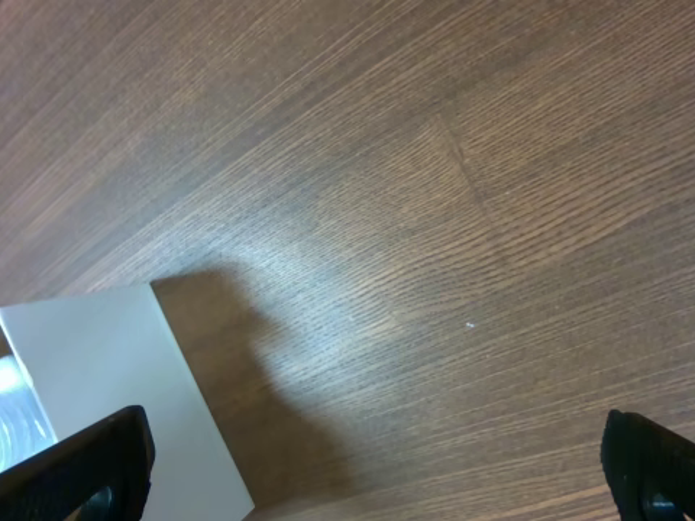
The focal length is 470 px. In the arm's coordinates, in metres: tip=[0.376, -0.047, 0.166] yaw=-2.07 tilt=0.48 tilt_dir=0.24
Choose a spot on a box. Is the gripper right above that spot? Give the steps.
Box: pixel (93, 346)
Where the gripper would land: (496, 298)
Offset right in the picture ≈ -0.239 m
Offset up in the picture ≈ -0.037 m
Picture right, in the arm's axes = (cos(yaw), sin(yaw)) = (cos(-2.07), sin(-2.07)) = (-0.479, -0.878)
Picture up, in the arm's axes = (-sin(yaw), cos(yaw)) = (0.878, -0.479)
Move = offset right × picture right + offset up × picture up = -0.239 × (-0.479, -0.878) + (-0.037) × (0.878, -0.479) = (0.082, 0.228) m
Target = tip + move = (0.376, -0.047) + (0.082, 0.228) = (0.458, 0.181) m
Distance to move = √(0.082² + 0.228²) = 0.242 m
Lined up (within 0.02 m)? 0.242 ≥ 0.02, so no
